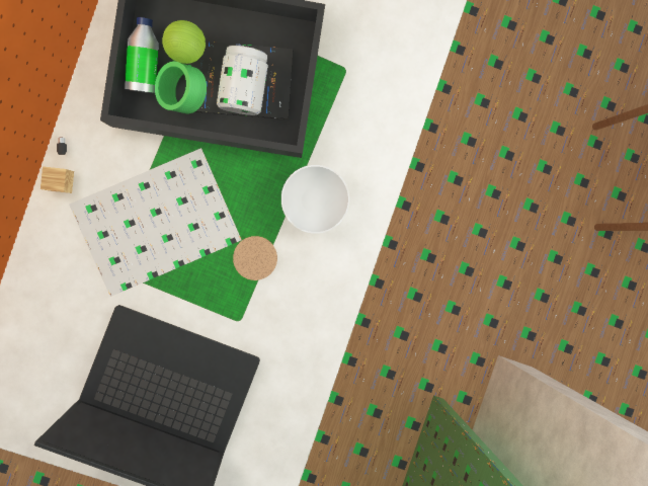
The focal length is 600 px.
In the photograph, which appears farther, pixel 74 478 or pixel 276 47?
pixel 74 478

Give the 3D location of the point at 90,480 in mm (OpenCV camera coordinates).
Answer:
(-849, 864, 2186)

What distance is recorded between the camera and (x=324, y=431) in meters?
2.23

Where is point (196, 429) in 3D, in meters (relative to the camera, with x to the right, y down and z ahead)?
(-0.266, 0.391, 1.259)

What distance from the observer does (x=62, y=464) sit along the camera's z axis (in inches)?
49.50

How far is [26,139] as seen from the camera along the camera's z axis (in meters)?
1.60

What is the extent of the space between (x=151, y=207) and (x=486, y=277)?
1407 millimetres

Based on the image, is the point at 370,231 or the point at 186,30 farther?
the point at 370,231

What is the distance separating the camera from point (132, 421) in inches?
48.86

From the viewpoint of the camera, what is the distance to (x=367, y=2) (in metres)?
1.27

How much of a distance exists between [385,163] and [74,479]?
1.72 meters

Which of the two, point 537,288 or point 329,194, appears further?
point 537,288

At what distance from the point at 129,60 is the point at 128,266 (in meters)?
0.42

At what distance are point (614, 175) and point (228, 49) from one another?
5.563 feet

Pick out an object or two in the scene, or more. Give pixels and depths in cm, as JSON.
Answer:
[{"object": "laptop", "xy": [155, 404], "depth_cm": 125.3}, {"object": "cube", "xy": [57, 179], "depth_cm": 120.1}, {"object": "jar", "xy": [242, 80], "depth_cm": 115.8}, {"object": "bowl", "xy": [315, 198], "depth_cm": 127.1}]

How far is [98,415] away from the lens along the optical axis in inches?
47.78

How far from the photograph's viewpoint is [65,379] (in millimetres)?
1254

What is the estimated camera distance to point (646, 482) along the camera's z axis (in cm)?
127.9
